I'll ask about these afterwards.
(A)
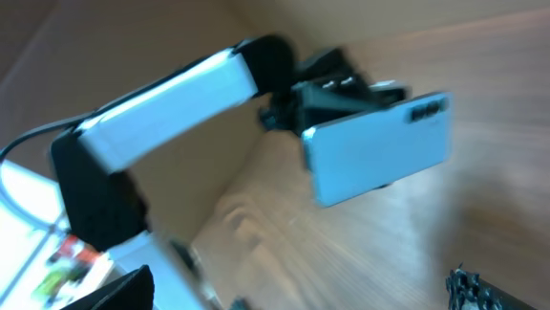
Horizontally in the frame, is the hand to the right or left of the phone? left
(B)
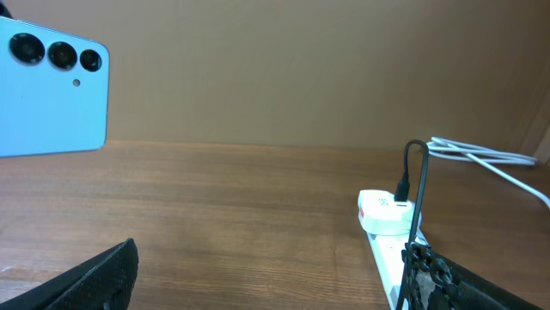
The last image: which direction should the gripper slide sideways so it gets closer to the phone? left
